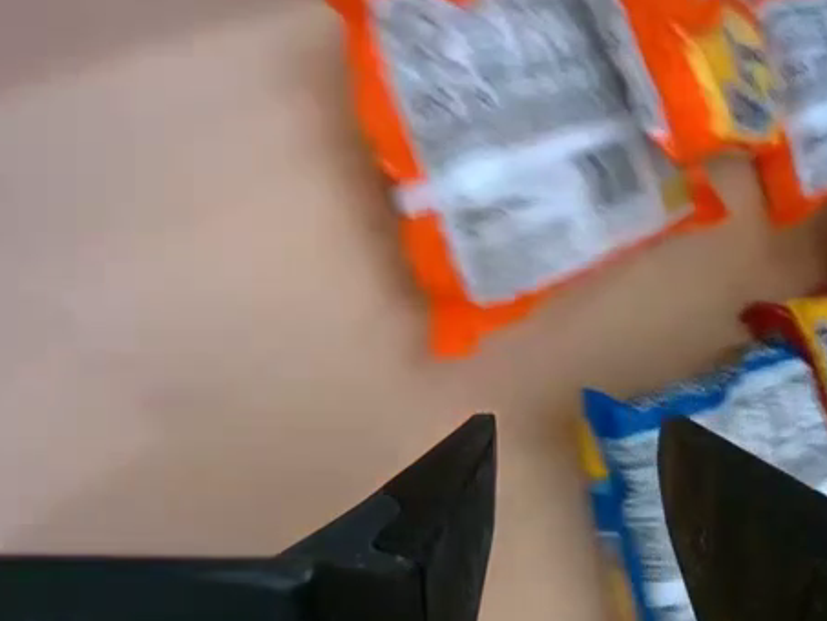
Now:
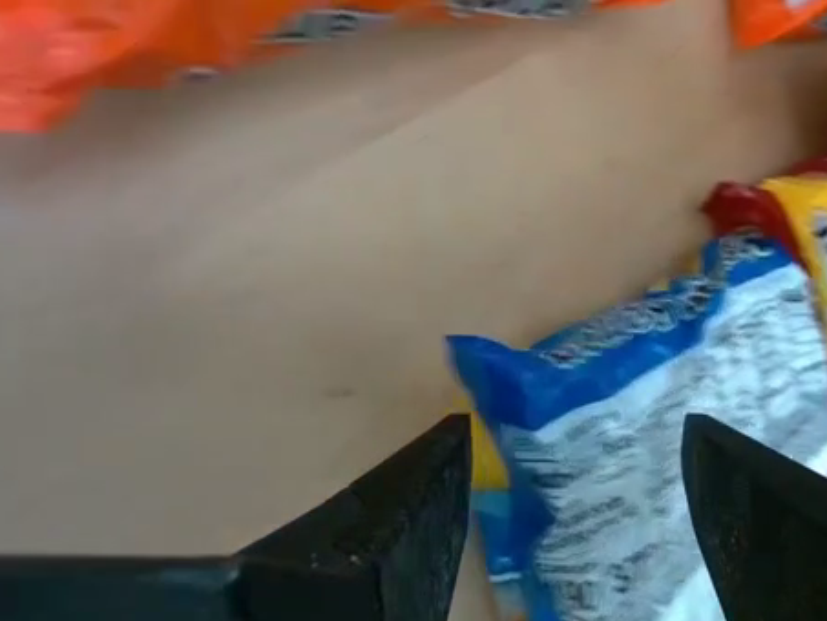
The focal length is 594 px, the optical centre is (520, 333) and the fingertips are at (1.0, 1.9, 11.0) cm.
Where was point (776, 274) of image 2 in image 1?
[784, 363]
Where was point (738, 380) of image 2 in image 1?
[754, 429]
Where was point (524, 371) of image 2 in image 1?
[619, 408]
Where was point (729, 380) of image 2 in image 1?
[747, 428]
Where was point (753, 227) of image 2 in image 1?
[774, 329]
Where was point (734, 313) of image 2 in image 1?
[751, 387]
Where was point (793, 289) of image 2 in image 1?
[798, 374]
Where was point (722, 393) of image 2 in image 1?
[741, 436]
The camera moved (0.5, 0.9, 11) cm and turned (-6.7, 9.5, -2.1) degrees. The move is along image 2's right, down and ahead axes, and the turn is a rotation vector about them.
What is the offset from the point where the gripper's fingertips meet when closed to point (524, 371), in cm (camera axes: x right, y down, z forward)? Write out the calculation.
In image 1: (619, 408)
Lens distortion: too large to triangulate
Depth ≈ 10.4 cm
Right of the camera = (x - centre x) × depth / focal length = (524 - 520) × 10.4 / 594 = 0.1 cm
Down from the camera = (y - centre y) × depth / focal length = (371 - 333) × 10.4 / 594 = 0.7 cm
From the fingertips = (right, down, depth) - fingertips = (0.1, 0.7, 10.4) - (1.0, 1.9, 11.0) = (-0.9, -1.2, -0.6) cm
Would the fingertips close on that exact spot? maybe
